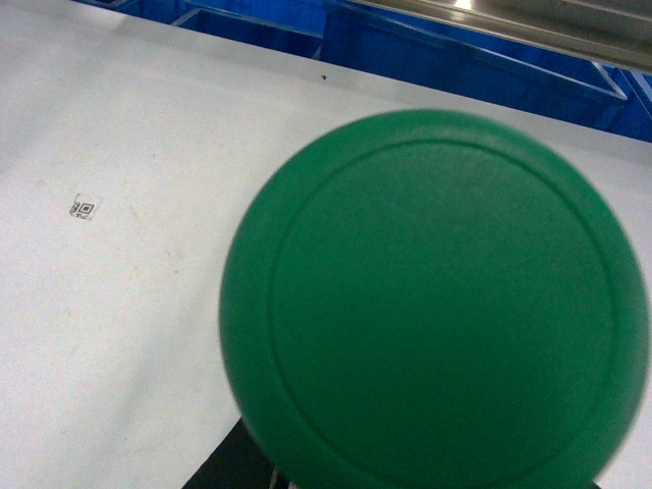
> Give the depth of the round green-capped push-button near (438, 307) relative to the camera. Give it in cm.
Close to 6.3 cm.
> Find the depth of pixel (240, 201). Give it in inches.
I'd say 11.9 in.
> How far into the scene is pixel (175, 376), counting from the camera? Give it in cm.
I'd estimate 22.7 cm.
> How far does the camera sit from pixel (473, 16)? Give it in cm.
Somewhere near 32.5 cm.
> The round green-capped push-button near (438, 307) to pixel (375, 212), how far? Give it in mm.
I get 18 mm.
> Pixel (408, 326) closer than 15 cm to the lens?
yes
